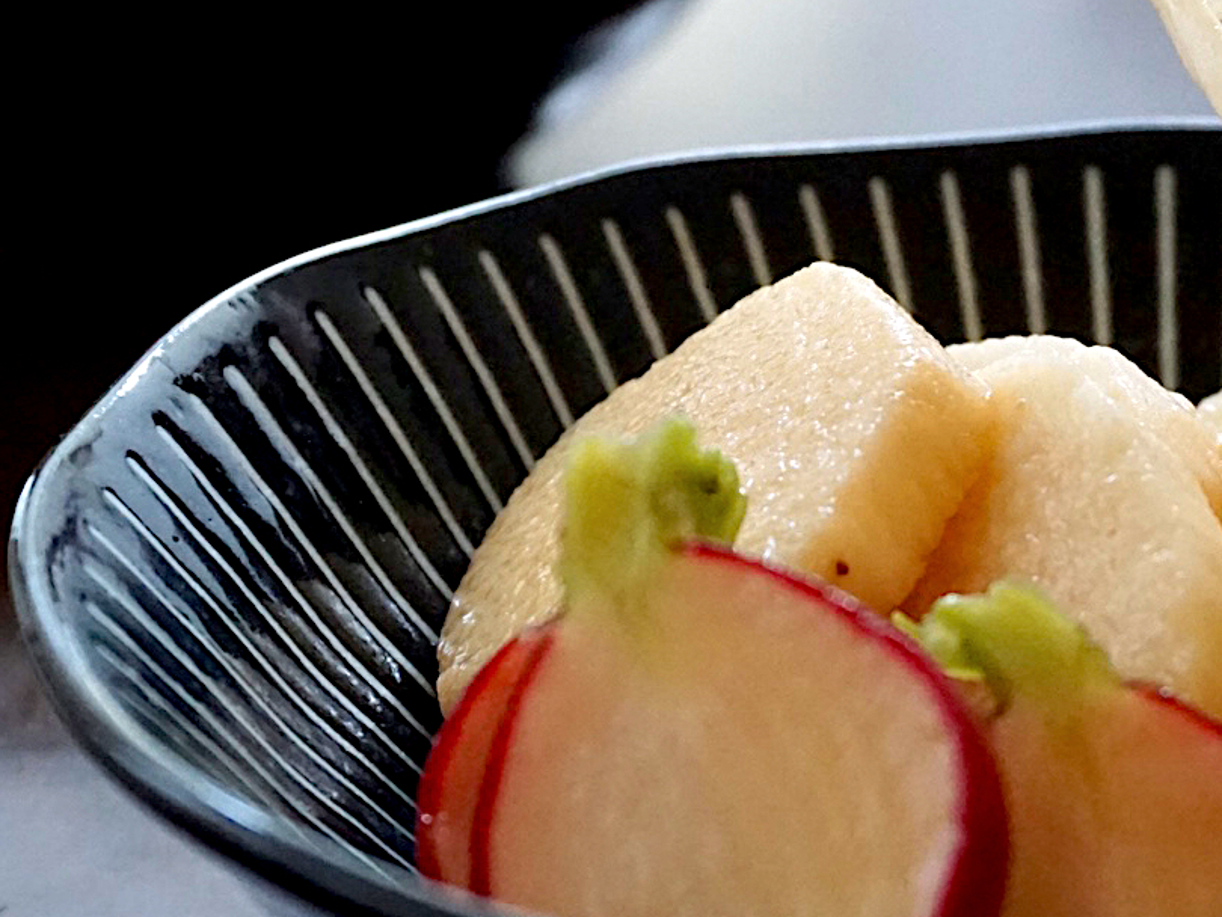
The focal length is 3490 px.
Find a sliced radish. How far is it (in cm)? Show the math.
Location: (735, 762)
Edge pixels: (537, 640), (994, 916)
Size in the image = √((994 − 537)² + (916 − 640)²) = 534 px
True size ≈ 2.9 cm
Distance = focal length × true size / size in the image = 3490 × 2.9 / 534 = 19.0 cm
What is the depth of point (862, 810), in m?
0.187
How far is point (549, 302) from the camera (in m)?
0.271
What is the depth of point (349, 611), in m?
0.237
